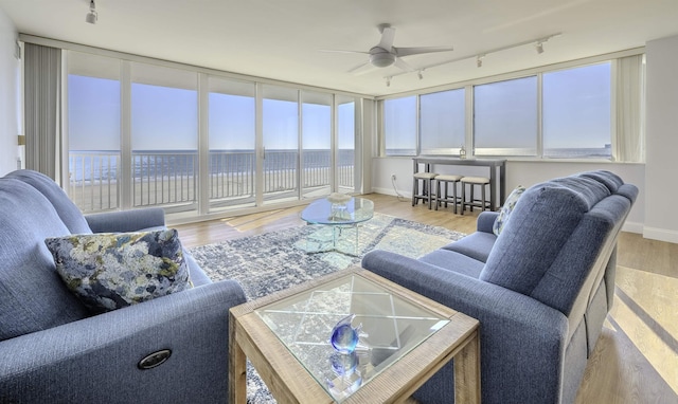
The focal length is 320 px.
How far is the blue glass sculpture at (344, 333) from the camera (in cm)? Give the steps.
Opposite edges: (348, 315), (348, 353)
True span ≈ 11.1 cm
Span in pixels = 353 − 315 = 38 px
Depth = focal length × true span ÷ span in pixels = 320 × 11.1 ÷ 38 = 93.5 cm
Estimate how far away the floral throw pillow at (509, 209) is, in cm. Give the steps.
Opposite edges: (521, 185), (493, 233)
True span ≈ 37.7 cm
Span in pixels = √((521 − 493)² + (233 − 185)²) = 56 px
Depth = focal length × true span ÷ span in pixels = 320 × 37.7 ÷ 56 = 215.4 cm
